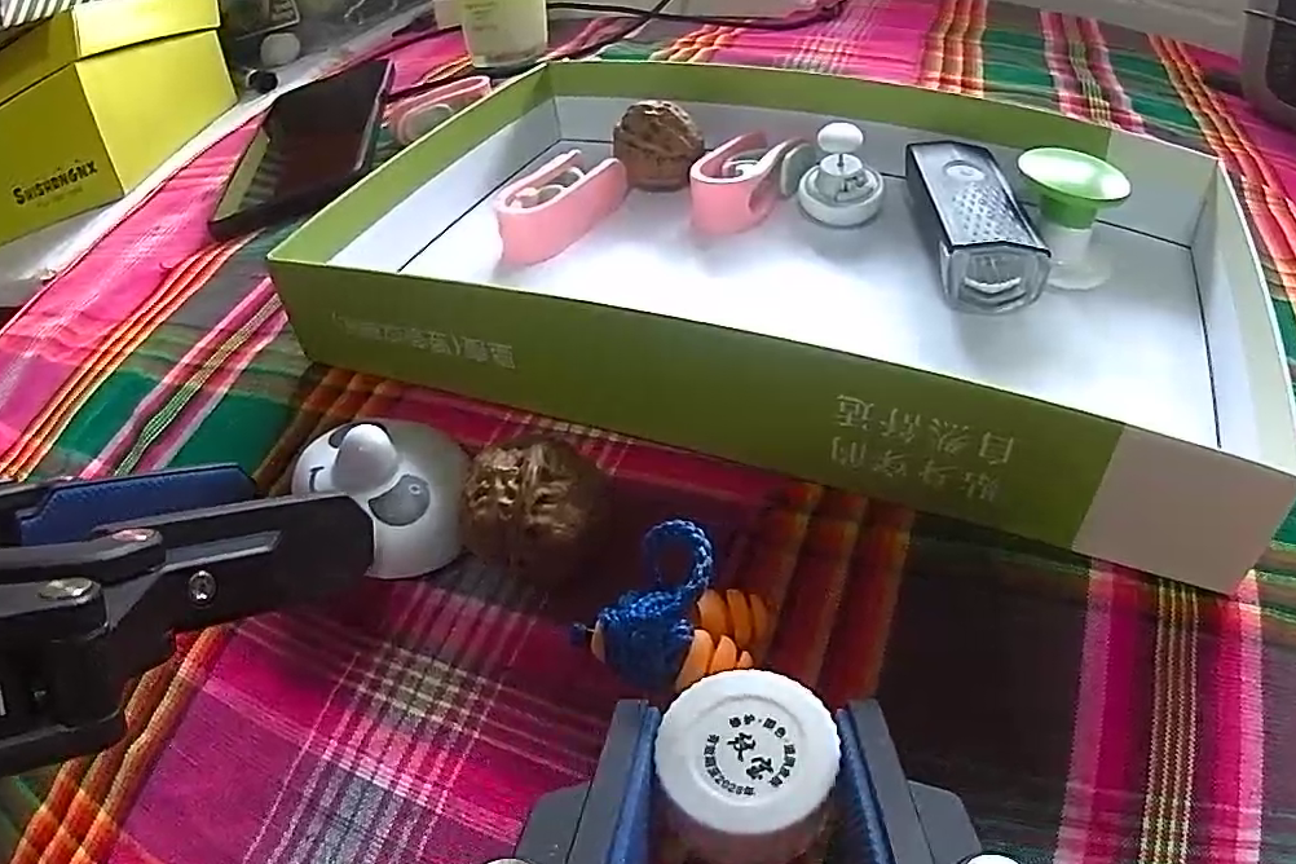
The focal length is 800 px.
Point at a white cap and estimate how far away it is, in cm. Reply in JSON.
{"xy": [746, 746], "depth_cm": 10.9}
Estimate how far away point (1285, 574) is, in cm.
14.2
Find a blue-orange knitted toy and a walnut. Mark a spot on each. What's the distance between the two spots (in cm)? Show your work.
Blue-orange knitted toy: pixel (661, 642), depth ≈ 12.4 cm
Walnut: pixel (532, 496), depth ≈ 13.7 cm
Offset across the image ≈ 3.4 cm
Depth offset = 13.7 − 12.4 = 1.3 cm
Distance = √(offset across the image² + depth offset²) = √(3.4² + 1.3²) = 3.6 cm
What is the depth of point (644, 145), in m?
0.23
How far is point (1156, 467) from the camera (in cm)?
12.4
